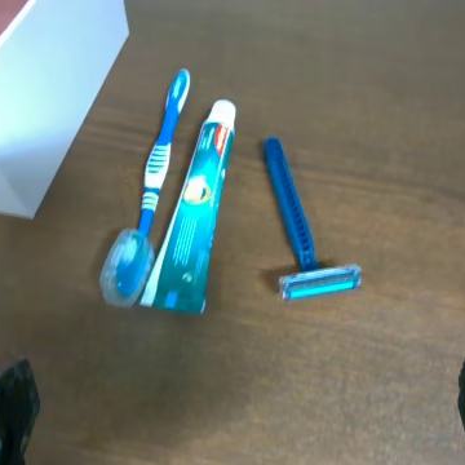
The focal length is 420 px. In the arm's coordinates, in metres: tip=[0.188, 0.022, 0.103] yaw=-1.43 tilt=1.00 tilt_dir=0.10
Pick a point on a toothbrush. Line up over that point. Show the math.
Toothbrush: at (128, 265)
Going straight down, the gripper lands at: (222, 442)
Offset right in the image ~ -0.051 m
Offset up in the image ~ 0.079 m
Image right, in the arm's axes = (cos(yaw), sin(yaw)) = (cos(-1.43), sin(-1.43)) = (0.140, -0.990)
Image up, in the arm's axes = (-sin(yaw), cos(yaw)) = (0.990, 0.140)
Move = offset right * image right + offset up * image up = -0.051 * (0.140, -0.990) + 0.079 * (0.990, 0.140) = (0.071, 0.062) m
New position = tip + move = (0.188, 0.022) + (0.071, 0.062) = (0.259, 0.084) m
Distance to move = sqrt(0.071**2 + 0.062**2) = 0.094 m
Lined up before the move (within 0.02 m)? 0.094 >= 0.02, so no
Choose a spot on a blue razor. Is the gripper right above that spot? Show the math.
Blue razor: at (320, 282)
Going straight down, the gripper lands at: (222, 442)
Offset right in the image ~ 0.049 m
Offset up in the image ~ 0.075 m
Image right, in the arm's axes = (cos(yaw), sin(yaw)) = (cos(-1.43), sin(-1.43)) = (0.140, -0.990)
Image up, in the arm's axes = (-sin(yaw), cos(yaw)) = (0.990, 0.140)
Move = offset right * image right + offset up * image up = 0.049 * (0.140, -0.990) + 0.075 * (0.990, 0.140) = (0.081, -0.038) m
New position = tip + move = (0.188, 0.022) + (0.081, -0.038) = (0.269, -0.016) m
Distance to move = sqrt(0.081**2 + (-0.038)**2) = 0.089 m
Lined up (within 0.02 m)? 0.089 >= 0.02, so no
